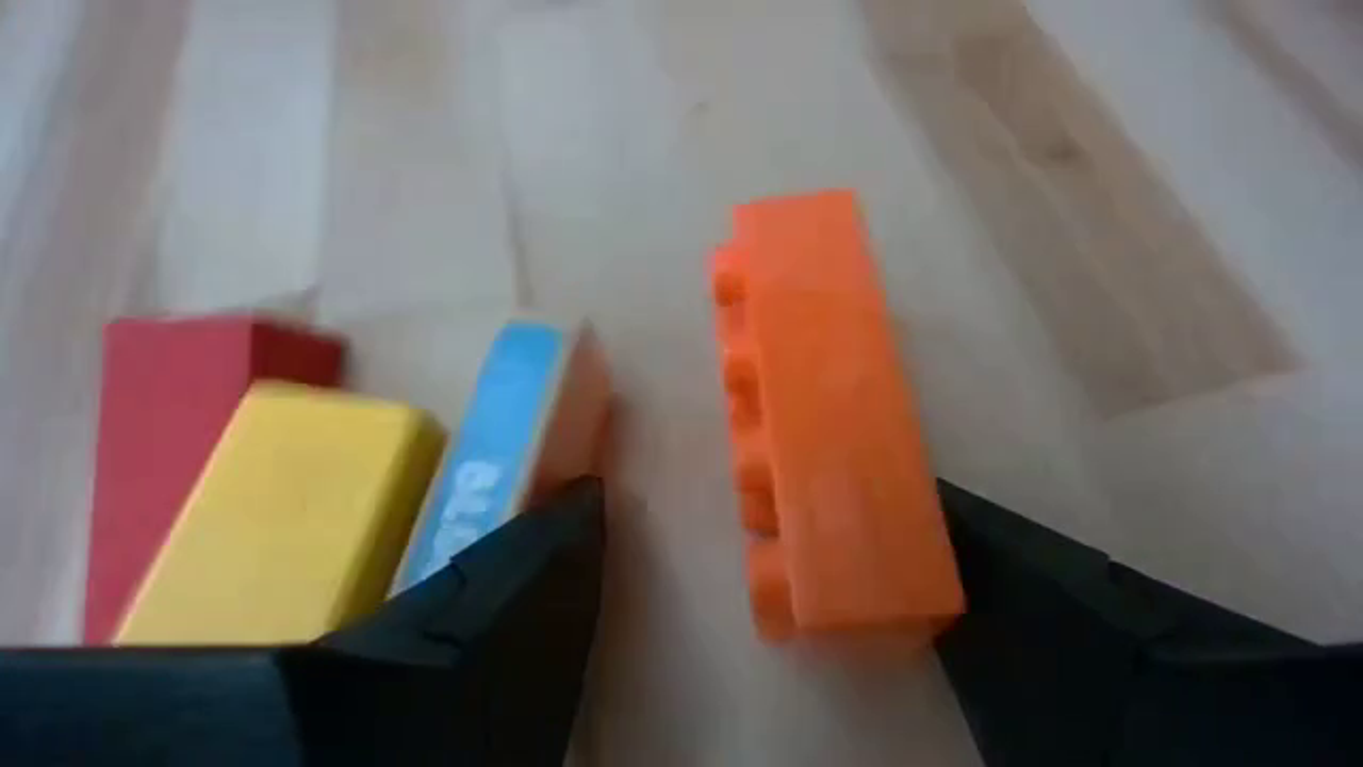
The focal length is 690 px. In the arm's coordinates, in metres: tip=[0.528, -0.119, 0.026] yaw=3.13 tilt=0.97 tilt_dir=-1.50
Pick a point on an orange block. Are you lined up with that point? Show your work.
Orange block: at (829, 416)
Where the gripper would land if it went straight down: (751, 509)
Gap right in the image ≈ 0.011 m
Gap up in the image ≈ 0.002 m
Image right, in the arm's axes = (cos(yaw), sin(yaw)) = (cos(3.13), sin(3.13)) = (-1.000, 0.012)
Image up, in the arm's axes = (-sin(yaw), cos(yaw)) = (-0.012, -1.000)
Move = gap right · image right + gap up · image up = 0.011 · (-1.000, 0.012) + 0.002 · (-0.012, -1.000) = (-0.011, -0.002) m
Goal = tip + move = (0.528, -0.119) + (-0.011, -0.002) = (0.517, -0.121) m
Length of the move = √((-0.011)² + (-0.002)²) = 0.011 m
Lined up (within 0.02 m)? 0.011 < 0.02, so yes
